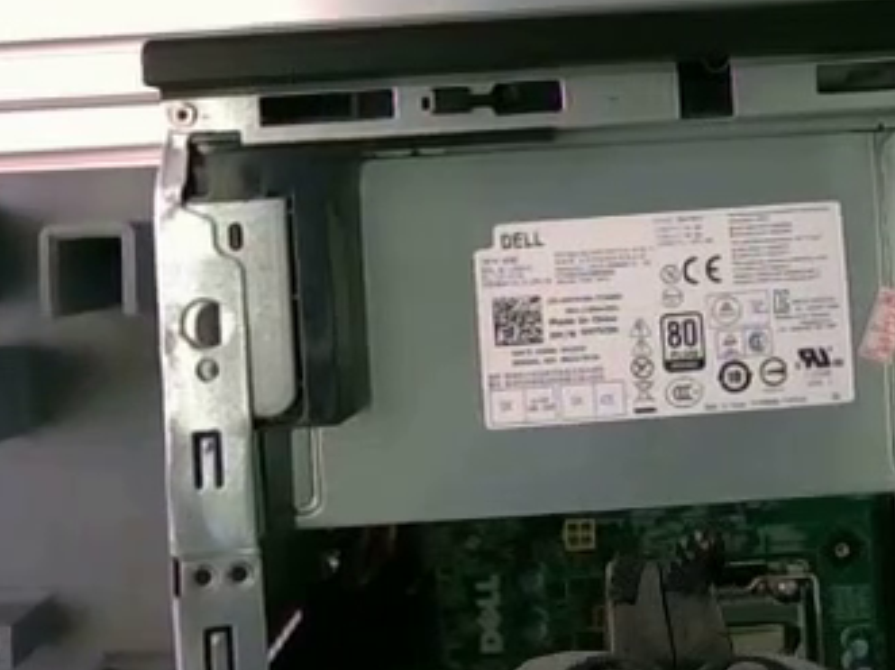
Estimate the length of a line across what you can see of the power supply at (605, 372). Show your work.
Physical size ≈ 7.6 cm
Opposite edges: (591, 142), (614, 506)
Apparent size = √((614 − 591)² + (506 − 142)²) = 365 px
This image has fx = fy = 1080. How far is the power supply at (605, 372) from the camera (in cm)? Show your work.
Distance from the camera = focal length × physical size / apparent size = 1080 × 7.6 / 365 = 22.5 cm
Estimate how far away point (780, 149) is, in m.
0.22
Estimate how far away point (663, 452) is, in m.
0.22
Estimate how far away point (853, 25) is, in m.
0.21
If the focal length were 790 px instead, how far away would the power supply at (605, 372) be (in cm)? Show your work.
Distance from the camera = focal length × physical size / apparent size = 790 × 7.6 / 365 = 16.4 cm
